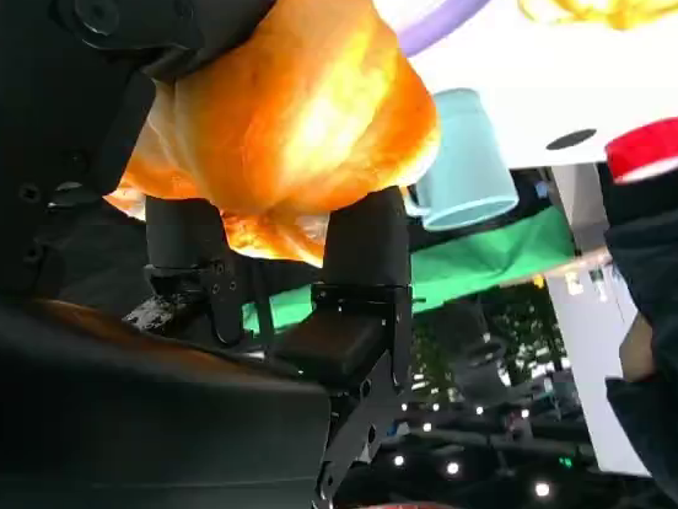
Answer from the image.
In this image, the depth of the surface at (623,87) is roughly 0.44 m.
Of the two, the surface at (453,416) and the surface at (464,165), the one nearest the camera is the surface at (464,165).
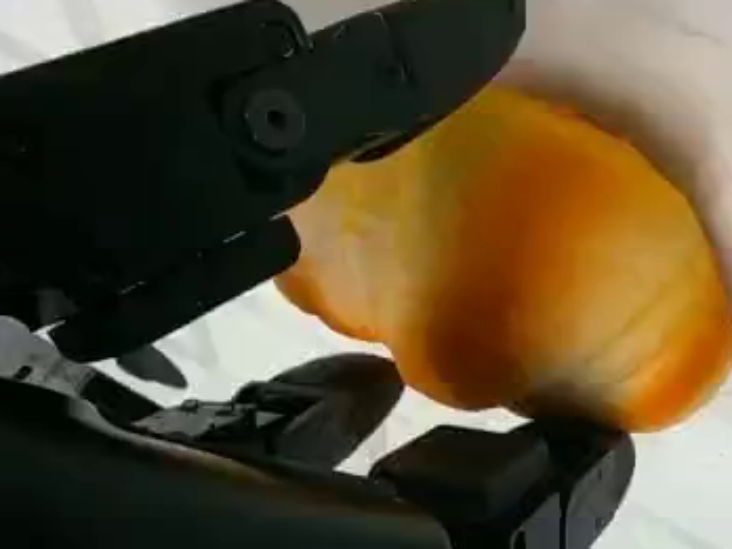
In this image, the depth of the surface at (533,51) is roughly 0.15 m.
